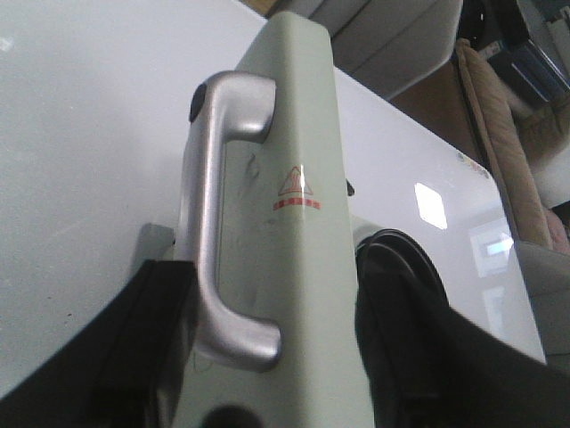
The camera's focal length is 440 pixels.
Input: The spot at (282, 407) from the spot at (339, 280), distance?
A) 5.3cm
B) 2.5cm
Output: A)
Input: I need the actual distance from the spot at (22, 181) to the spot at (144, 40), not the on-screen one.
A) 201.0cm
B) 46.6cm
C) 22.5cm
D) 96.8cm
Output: C)
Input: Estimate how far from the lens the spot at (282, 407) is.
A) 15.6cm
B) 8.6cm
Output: A)
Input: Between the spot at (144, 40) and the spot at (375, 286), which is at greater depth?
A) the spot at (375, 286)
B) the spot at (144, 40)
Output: B)
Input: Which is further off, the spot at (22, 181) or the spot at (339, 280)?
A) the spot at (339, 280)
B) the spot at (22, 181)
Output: B)
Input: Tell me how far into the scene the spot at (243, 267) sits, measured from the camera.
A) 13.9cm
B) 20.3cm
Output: B)
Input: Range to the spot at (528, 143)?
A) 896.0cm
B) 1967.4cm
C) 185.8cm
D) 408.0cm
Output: C)
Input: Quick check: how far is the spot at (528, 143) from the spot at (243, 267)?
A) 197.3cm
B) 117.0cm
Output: A)
